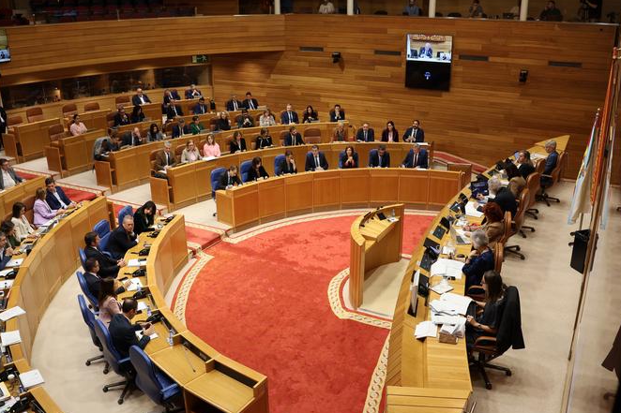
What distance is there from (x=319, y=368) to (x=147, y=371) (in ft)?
7.25

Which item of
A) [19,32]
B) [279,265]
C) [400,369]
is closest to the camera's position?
[400,369]

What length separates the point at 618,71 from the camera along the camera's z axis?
7743 mm

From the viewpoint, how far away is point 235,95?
19.3 m

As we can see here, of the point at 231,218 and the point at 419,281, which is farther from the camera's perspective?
the point at 231,218

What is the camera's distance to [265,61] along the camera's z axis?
727 inches

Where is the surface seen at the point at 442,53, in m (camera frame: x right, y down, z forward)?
(3.45, -4.00, 15.07)

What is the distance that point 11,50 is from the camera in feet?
45.5

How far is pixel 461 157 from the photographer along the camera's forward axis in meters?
15.6

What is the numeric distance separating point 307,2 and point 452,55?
6564mm

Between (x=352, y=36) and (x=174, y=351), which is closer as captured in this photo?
(x=174, y=351)

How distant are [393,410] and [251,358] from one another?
311 cm

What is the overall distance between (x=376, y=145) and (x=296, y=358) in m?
7.48

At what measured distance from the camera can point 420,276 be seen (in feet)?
21.2

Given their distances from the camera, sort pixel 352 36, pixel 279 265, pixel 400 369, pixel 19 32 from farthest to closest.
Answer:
pixel 352 36 → pixel 19 32 → pixel 279 265 → pixel 400 369

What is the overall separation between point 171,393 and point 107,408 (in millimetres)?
1025

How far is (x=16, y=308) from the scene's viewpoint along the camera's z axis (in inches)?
255

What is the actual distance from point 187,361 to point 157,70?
14.9m

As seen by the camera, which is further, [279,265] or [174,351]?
[279,265]

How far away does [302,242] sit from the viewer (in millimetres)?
10441

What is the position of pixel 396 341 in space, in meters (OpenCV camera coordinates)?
(0.84, 1.32, 5.65)

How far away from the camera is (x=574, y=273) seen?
26.3 ft

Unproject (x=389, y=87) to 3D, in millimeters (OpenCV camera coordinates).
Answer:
(2243, -3370, 16324)
